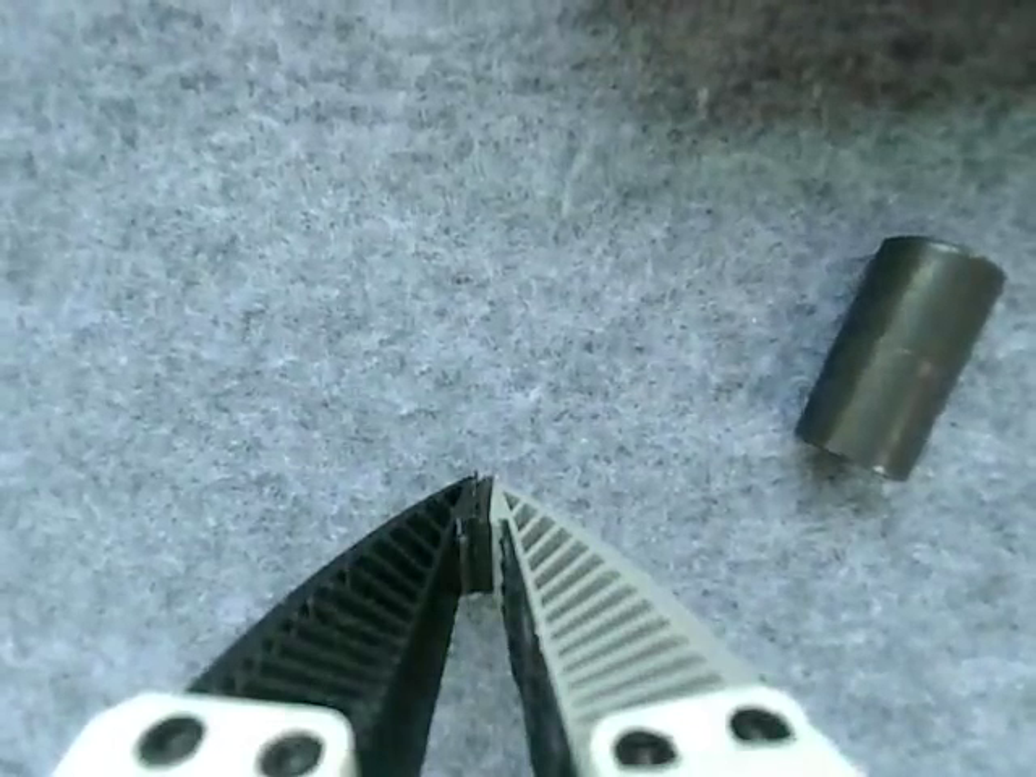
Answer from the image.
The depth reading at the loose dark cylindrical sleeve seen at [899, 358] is 10.2 cm.
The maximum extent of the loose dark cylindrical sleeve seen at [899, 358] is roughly 3.2 cm.
